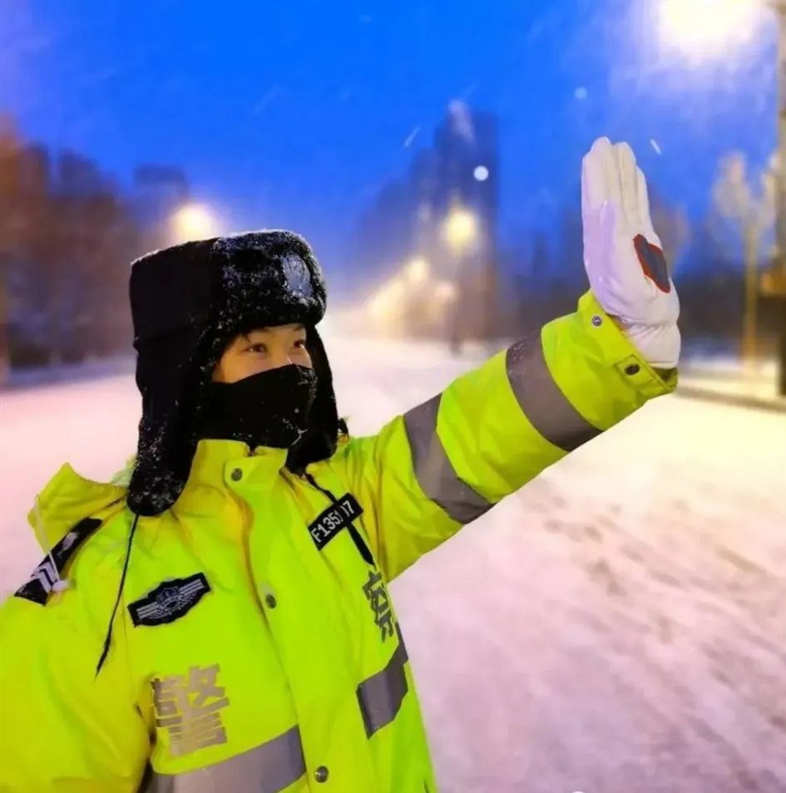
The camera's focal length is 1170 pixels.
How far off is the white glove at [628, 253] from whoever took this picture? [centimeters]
It's about 131.5 cm away.
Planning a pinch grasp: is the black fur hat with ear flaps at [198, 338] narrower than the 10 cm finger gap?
No
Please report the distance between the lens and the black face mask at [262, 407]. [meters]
Approximately 1.330 m.
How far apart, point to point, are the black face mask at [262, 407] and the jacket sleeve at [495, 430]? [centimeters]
Straight line: 27.7 cm.
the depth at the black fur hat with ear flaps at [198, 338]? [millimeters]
Its depth is about 1312 mm.
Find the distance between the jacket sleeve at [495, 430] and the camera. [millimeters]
It's roughly 1390 mm from the lens.
